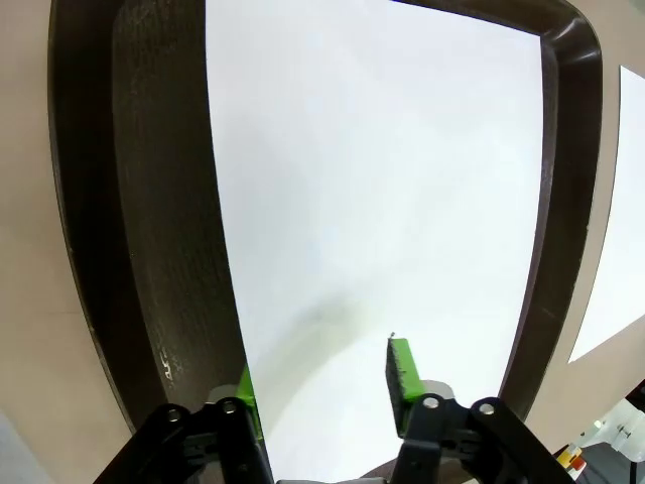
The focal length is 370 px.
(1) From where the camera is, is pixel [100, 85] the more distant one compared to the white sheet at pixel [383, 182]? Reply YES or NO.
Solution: NO
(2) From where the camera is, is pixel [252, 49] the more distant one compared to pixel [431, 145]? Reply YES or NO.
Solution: NO
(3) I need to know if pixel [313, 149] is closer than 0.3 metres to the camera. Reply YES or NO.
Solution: YES
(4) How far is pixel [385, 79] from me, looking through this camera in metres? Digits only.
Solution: 0.149
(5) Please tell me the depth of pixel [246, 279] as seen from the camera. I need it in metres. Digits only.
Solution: 0.160
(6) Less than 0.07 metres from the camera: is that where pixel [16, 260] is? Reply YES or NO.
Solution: NO
